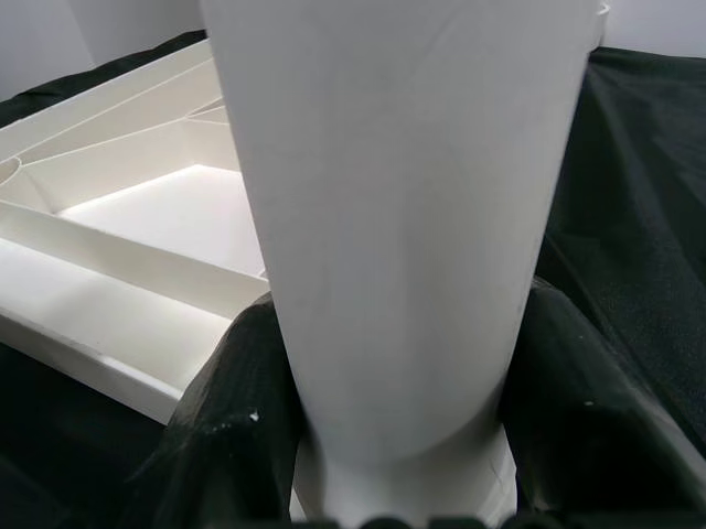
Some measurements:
Input: Can you tell how far the spot at (332,413) is from the camera?
(A) 6.3 centimetres
(B) 3.0 centimetres
(C) 13.0 centimetres
(D) 1.5 centimetres
Output: (A) 6.3 centimetres
Input: What depth would a depth sensor at the camera report for the spot at (78,272)?
(A) 13.3 centimetres
(B) 25.0 centimetres
Output: (B) 25.0 centimetres
Input: From the camera, how far is the spot at (285,204)?
(A) 5.3 centimetres
(B) 3.0 centimetres
Output: (A) 5.3 centimetres
